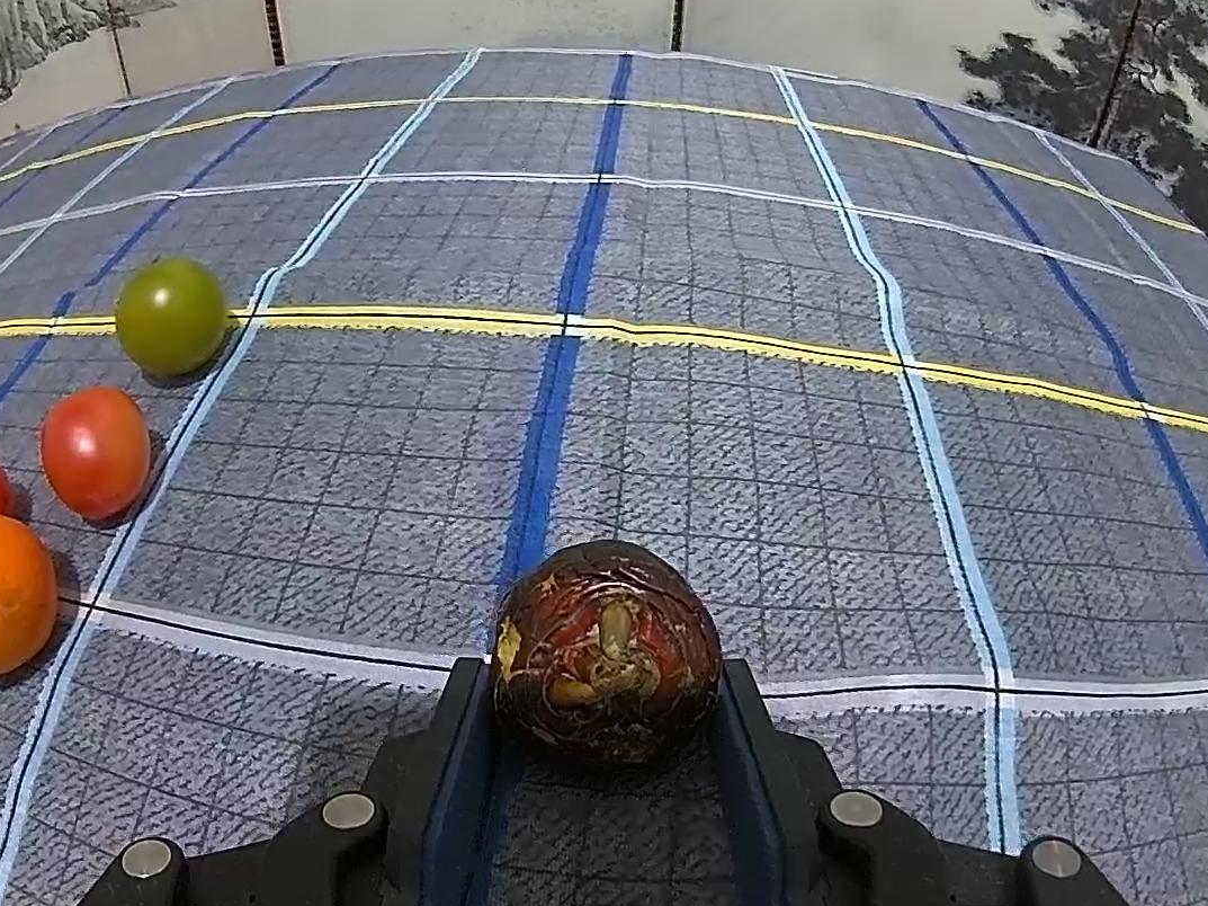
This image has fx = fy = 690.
[request] Find the true width of the dark mottled fruit located at column 607, row 669. In centimeters, please. Format: JSON
[reply] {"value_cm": 3.7}
[request] How far off is the plaid tablecloth located at column 717, row 436 from whoever took this picture in centimeters? Format: JSON
[reply] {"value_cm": 17.3}
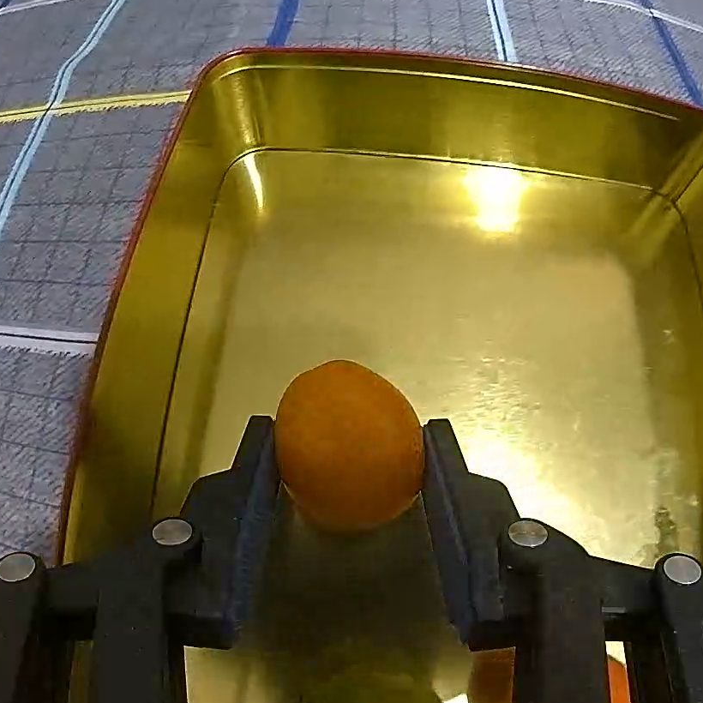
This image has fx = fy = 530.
[request] Find the true width of the orange mandarin located at column 351, row 443. In centimeters, please. Format: JSON
[reply] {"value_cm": 3.1}
[request] How far off is the red tin located at column 431, row 117 from whoever took this picture in centimeters? Format: JSON
[reply] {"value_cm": 16.3}
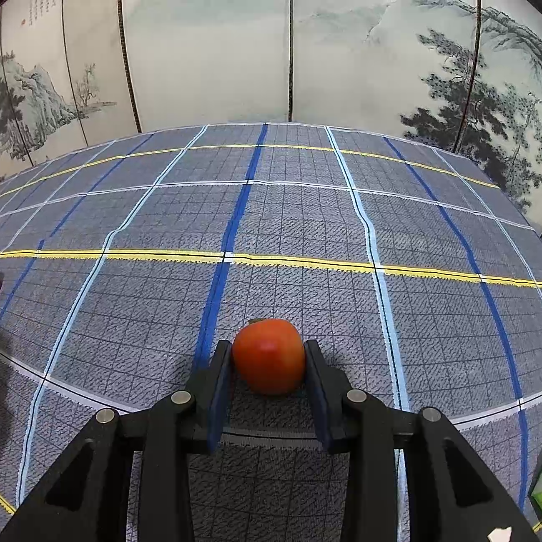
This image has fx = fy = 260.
[request] Find the true width of the red tomato located at column 268, row 355. In centimeters, please. Format: JSON
[reply] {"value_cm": 3.0}
[request] How far off is the red tomato located at column 268, row 355 from whoever took this picture in centimeters? Format: JSON
[reply] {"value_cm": 9.9}
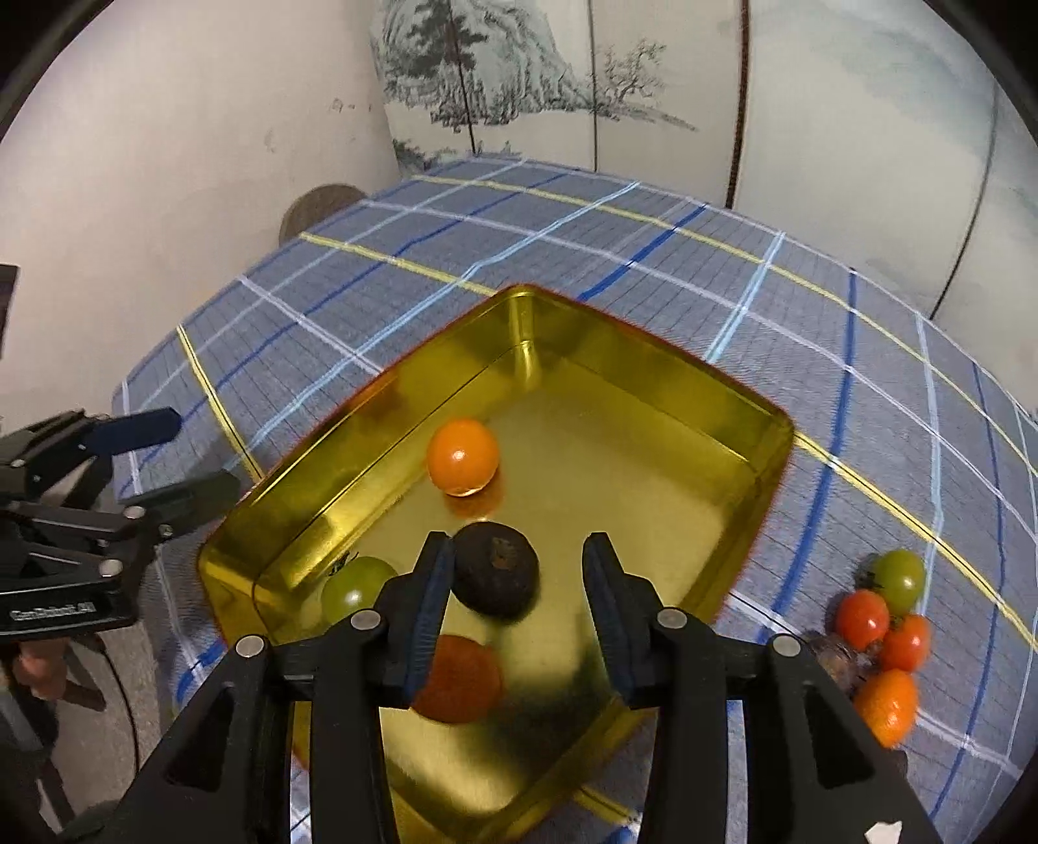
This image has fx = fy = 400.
[request] Find the true width of the orange fruit located at column 462, row 456. In centimeters, please. Format: JSON
[reply] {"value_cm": 3.4}
[request] How far off is the gold tin located at column 649, row 351 from whoever took this picture in centimeters? Format: JSON
[reply] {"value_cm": 19.3}
